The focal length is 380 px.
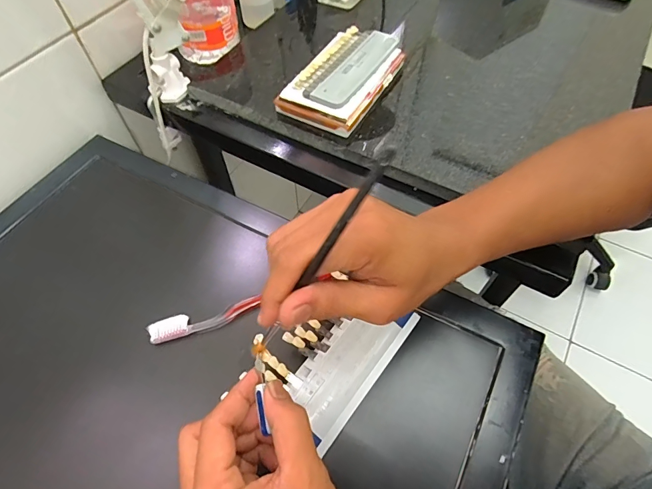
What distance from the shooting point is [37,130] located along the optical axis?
1.715 ft

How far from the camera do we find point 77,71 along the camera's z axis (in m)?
0.52

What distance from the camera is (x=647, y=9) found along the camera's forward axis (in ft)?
1.91

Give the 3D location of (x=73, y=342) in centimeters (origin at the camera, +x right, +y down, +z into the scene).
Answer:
(-33.0, 12.8, 49.7)

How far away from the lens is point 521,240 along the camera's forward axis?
0.29 meters

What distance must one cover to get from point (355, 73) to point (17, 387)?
0.54m

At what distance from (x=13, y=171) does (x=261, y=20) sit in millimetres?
402

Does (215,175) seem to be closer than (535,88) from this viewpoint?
No

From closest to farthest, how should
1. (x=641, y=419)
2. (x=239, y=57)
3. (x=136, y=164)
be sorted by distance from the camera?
(x=136, y=164), (x=239, y=57), (x=641, y=419)

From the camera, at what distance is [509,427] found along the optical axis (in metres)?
0.33

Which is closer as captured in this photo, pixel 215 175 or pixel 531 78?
pixel 531 78

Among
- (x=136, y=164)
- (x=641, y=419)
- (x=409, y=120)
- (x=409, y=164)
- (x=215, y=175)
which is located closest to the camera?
(x=409, y=164)

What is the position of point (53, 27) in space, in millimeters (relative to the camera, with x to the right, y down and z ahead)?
(-318, -252, 452)

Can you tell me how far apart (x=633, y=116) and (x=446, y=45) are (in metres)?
1.42

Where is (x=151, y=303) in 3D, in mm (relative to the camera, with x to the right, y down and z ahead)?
(-256, 87, 558)

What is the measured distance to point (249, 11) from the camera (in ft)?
1.84

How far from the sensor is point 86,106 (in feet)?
1.81

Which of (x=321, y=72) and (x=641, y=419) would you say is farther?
(x=641, y=419)

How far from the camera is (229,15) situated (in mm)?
502

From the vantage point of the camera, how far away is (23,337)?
0.46 metres

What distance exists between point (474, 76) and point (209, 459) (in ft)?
1.57

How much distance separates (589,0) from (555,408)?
1.937 ft

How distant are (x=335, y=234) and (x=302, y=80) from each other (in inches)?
11.94
